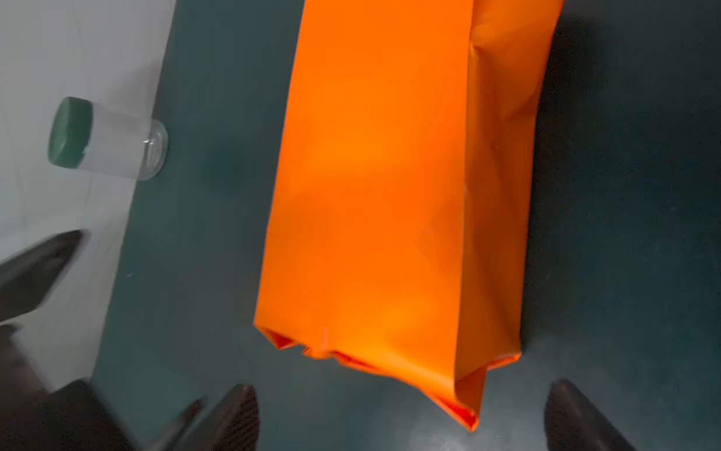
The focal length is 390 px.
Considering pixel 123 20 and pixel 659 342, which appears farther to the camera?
pixel 123 20

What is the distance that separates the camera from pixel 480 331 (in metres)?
0.161

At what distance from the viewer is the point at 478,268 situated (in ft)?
0.520

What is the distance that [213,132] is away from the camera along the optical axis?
48.7 centimetres

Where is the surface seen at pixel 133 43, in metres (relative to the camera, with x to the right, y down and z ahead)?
(-0.355, -0.271, 0.629)

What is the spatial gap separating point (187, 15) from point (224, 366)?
0.491m

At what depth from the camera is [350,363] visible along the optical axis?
0.190m

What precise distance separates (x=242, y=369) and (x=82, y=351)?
1.381ft

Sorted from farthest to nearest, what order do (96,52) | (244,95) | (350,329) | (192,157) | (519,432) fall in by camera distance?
(96,52) > (192,157) > (244,95) > (519,432) > (350,329)

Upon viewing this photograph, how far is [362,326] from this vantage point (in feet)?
0.587

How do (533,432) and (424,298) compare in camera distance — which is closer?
(424,298)

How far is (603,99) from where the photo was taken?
0.187 meters

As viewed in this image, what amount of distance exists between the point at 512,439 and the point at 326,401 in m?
0.144

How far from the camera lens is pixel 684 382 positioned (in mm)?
160

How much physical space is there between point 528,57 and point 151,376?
0.543 m

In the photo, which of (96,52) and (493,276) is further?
(96,52)

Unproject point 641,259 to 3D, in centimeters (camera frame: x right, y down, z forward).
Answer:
(13.2, 1.5, 17.3)

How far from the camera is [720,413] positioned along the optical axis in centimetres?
15.2

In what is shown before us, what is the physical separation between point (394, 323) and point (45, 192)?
2.089 feet

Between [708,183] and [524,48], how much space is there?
9.8cm

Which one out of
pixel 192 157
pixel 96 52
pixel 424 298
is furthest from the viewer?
pixel 96 52

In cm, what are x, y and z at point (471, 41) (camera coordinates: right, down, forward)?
(4.8, -7.5, 15.8)

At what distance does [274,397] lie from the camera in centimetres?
35.1
